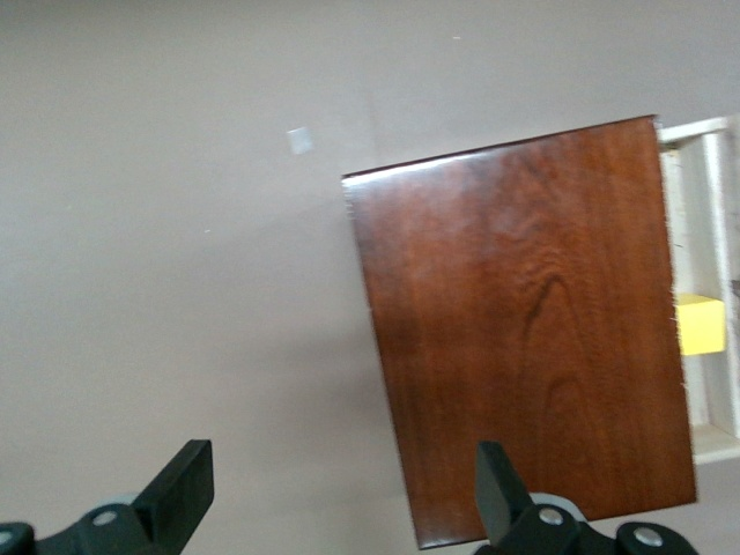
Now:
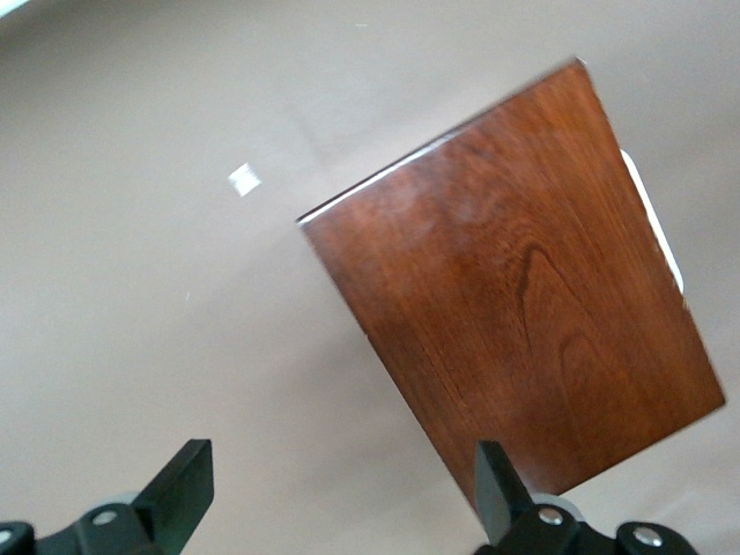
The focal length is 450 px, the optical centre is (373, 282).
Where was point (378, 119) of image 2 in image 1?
[442, 127]
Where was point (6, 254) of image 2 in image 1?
[54, 135]
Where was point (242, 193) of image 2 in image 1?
[291, 153]
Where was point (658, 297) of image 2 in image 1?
[660, 369]
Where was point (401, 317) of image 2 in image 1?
[409, 302]
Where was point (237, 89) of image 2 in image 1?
[322, 56]
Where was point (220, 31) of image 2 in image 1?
[325, 0]
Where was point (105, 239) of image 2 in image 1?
[150, 152]
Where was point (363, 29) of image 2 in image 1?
[457, 41]
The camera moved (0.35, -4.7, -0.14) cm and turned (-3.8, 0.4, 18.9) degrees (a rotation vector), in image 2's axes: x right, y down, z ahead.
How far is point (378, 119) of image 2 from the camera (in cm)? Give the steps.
Match in image 1: (442, 127)
Lens distortion: small
Corrected for the turn = (442, 127) rotated by (3.8, -0.4, -18.9) degrees = (380, 79)
Disparity in y = 79 - 119 = -40 px
Pixels from centre = 79 - 282 = -203 px
Depth = (focal length * move down - pixels from centre * move ahead) / disparity = (450 * (-4.7) - (-203) * (-0.14)) / (-40) = (-2115 - 28.42) / (-40) = -2143.42 / (-40) = 53.6 cm
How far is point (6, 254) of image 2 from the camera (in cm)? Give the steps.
Match in image 1: (54, 135)
Lens distortion: small
Corrected for the turn = (54, 135) rotated by (3.8, -0.4, -18.9) degrees = (8, 216)
Disparity in y = 216 - 254 = -38 px
Pixels from centre = 216 - 282 = -66 px
Depth = (focal length * move down - pixels from centre * move ahead) / disparity = (450 * (-4.7) - (-66) * (-0.14)) / (-38) = (-2115 - 9.24) / (-38) = -2124.24 / (-38) = 55.9 cm
